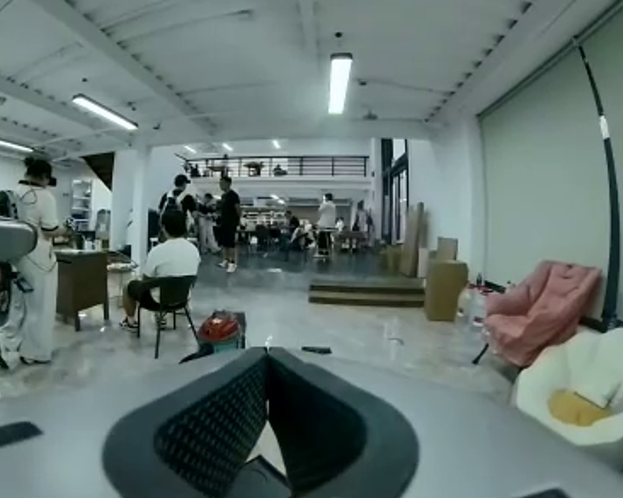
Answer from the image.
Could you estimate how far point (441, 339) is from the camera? 2.53 m
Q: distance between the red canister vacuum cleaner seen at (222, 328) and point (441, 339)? 2.16 m
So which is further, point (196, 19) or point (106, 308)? point (106, 308)
